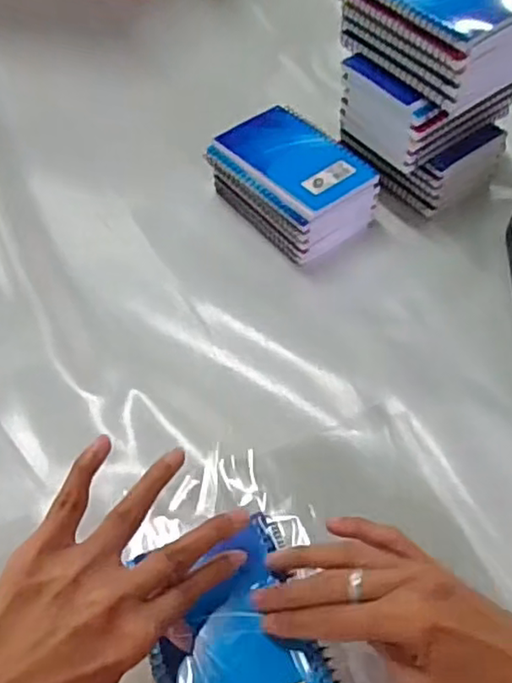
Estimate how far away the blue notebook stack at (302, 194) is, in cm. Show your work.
Edge pixels: (234, 126), (355, 235)
Real span: about 14.7 cm
Apparent span = sqrt((355 - 234)^2 + (235 - 126)^2) = 163 px
Focal length: about 640 px
Depth = focal length * real span / apparent span = 640 * 14.7 / 163 = 57.7 cm
